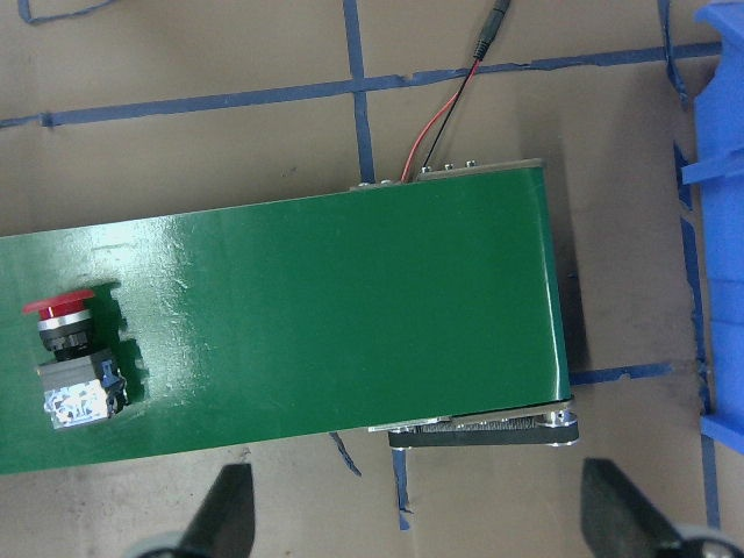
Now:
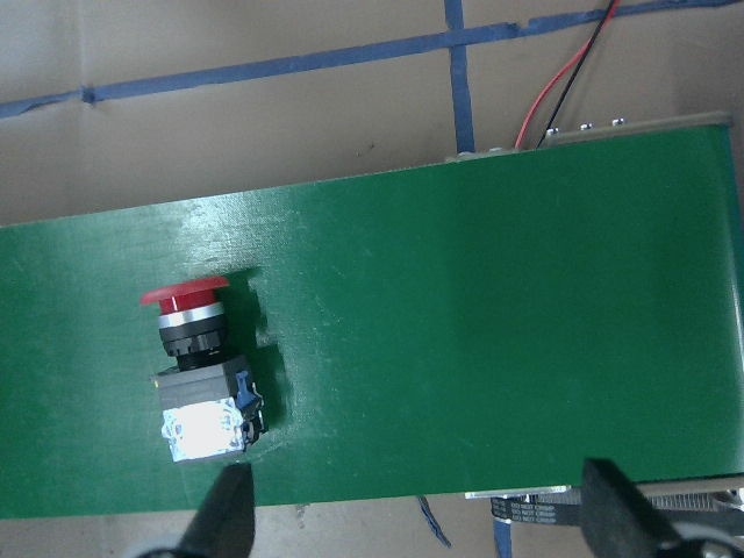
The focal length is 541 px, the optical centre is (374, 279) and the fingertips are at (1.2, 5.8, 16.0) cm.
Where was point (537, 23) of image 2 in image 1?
[419, 77]
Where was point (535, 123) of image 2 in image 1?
[418, 155]
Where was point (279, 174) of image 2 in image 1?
[214, 193]
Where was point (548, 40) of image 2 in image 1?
[427, 90]
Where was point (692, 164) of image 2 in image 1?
[518, 196]
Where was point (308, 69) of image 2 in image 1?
[240, 105]
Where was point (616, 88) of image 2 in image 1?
[478, 129]
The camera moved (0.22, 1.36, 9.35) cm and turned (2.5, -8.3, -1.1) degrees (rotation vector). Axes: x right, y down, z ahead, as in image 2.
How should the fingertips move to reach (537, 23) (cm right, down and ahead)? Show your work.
Match in image 1: (419, 77)
Lens distortion: small
Corrected for the turn = (419, 77) rotated by (-2.5, 8.3, 1.1) degrees = (502, 101)
Disparity in y = 101 - 23 = 78 px
Pixels from centre = 101 - 279 = -178 px
Depth = (focal length × move down - pixels from centre × move ahead) / disparity = (541 × 1.36 - (-178) × 9.35) / 78 = (735.76 - (-1664.3)) / 78 = 2400.06 / 78 = 30.8 cm
Right of the camera = (x - centre x) × depth / focal length = (537 - 374) × 30.8 / 541 = 9.3 cm
Down from the camera = (y - centre y) × depth / focal length = (23 - 279) × 30.8 / 541 = -14.6 cm
Offset = (right, down, depth) - fingertips = (9.3, -14.6, 30.8) - (1.2, 5.8, 16.0) = (8.1, -20.4, 14.8) cm
Would closing now pinch that exact spot? no
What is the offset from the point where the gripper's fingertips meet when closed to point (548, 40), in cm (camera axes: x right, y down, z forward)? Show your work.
Match in image 1: (427, 90)
Lens distortion: small
Corrected for the turn = (427, 90) rotated by (-2.5, 8.3, 1.1) degrees = (510, 114)
Disparity in y = 114 - 40 = 74 px
Pixels from centre = 114 - 279 = -165 px
Depth = (focal length × move down - pixels from centre × move ahead) / disparity = (541 × 1.36 - (-165) × 9.35) / 74 = (735.76 - (-1542.75)) / 74 = 2278.51 / 74 = 30.8 cm
Right of the camera = (x - centre x) × depth / focal length = (548 - 374) × 30.8 / 541 = 9.9 cm
Down from the camera = (y - centre y) × depth / focal length = (40 - 279) × 30.8 / 541 = -13.6 cm
Offset = (right, down, depth) - fingertips = (9.9, -13.6, 30.8) - (1.2, 5.8, 16.0) = (8.7, -19.4, 14.8) cm
Would closing now pinch that exact spot? no
